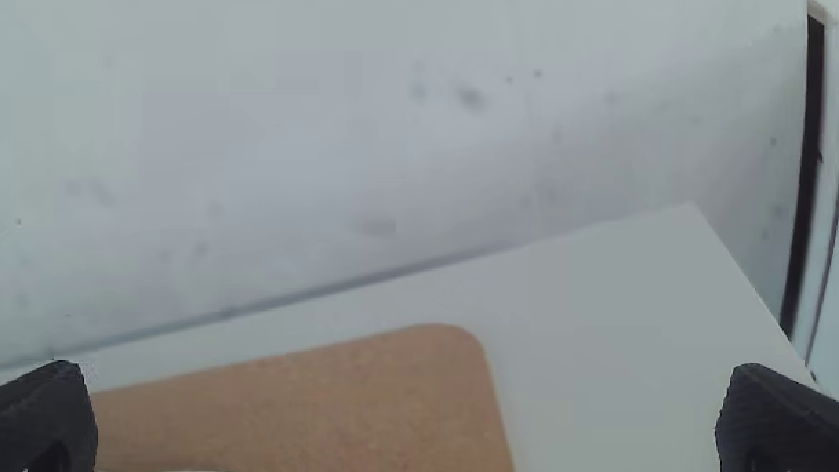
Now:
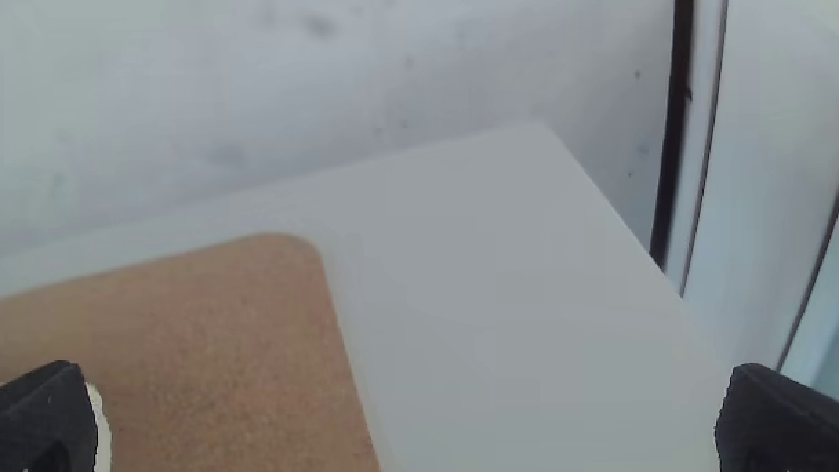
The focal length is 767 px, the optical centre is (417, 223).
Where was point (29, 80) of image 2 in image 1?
[168, 151]
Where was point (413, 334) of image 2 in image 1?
[572, 429]
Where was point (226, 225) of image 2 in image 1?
[386, 314]
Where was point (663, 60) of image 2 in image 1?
[795, 124]
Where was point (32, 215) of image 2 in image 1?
[172, 282]
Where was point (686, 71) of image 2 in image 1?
[817, 134]
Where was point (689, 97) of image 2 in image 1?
[820, 160]
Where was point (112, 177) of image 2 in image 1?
[257, 247]
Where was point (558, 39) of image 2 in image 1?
[698, 108]
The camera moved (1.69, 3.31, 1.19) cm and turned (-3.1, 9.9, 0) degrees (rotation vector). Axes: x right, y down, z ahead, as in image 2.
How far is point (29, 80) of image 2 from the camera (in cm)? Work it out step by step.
Match in image 1: (168, 151)
Lens distortion: too large to triangulate
Estimated depth ≈ 66.1 cm
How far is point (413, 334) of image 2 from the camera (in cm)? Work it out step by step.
Match in image 1: (572, 429)
Lens distortion: too large to triangulate
Estimated depth ≈ 40.6 cm
